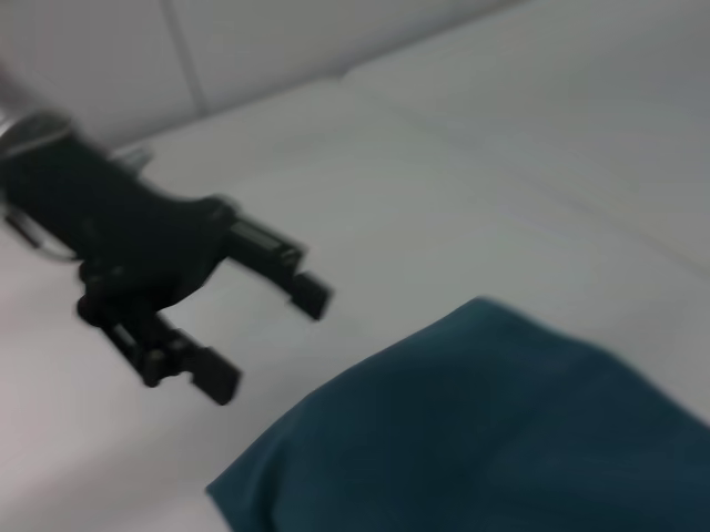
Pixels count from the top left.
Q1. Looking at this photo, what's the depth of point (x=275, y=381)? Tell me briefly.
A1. Seen from the camera, point (x=275, y=381) lies at a depth of 46.7cm.

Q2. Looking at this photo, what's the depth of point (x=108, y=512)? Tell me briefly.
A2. Seen from the camera, point (x=108, y=512) lies at a depth of 40.0cm.

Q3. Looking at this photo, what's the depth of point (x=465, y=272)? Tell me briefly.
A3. Seen from the camera, point (x=465, y=272) lies at a depth of 53.5cm.

